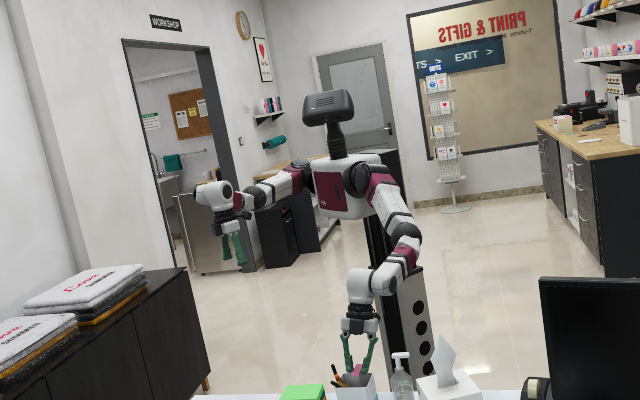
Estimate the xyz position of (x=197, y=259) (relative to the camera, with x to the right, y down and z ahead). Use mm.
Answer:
(-1216, 591, 5741)

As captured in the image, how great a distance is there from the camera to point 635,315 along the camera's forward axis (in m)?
0.978

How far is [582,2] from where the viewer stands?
6.135 m

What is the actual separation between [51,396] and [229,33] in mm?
4349

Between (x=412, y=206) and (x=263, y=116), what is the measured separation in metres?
2.147

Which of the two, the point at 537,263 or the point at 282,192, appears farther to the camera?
the point at 537,263

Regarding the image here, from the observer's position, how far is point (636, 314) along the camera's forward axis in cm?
97.6

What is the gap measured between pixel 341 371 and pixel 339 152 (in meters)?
1.743

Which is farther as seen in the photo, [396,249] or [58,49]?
[58,49]

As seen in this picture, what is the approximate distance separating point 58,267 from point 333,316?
190.3cm

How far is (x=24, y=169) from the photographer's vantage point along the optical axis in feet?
9.361

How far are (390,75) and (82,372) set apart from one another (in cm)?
515.9

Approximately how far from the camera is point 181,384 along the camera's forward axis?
303.7 centimetres

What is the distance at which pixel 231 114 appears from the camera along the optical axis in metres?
5.541

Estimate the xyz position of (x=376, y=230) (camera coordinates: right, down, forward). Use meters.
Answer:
(0.208, 0.112, 2.126)

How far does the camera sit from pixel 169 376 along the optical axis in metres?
2.936

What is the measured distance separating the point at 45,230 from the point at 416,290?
194.2 centimetres

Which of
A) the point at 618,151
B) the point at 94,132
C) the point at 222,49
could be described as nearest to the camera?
the point at 94,132

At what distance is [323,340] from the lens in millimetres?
3757

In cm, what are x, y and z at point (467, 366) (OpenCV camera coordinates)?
(79.0, 89.1, 309.5)

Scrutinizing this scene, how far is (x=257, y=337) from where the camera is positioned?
400.4 centimetres

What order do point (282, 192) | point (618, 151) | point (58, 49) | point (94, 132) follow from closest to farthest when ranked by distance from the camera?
point (282, 192)
point (58, 49)
point (94, 132)
point (618, 151)

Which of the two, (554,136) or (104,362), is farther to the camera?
(554,136)
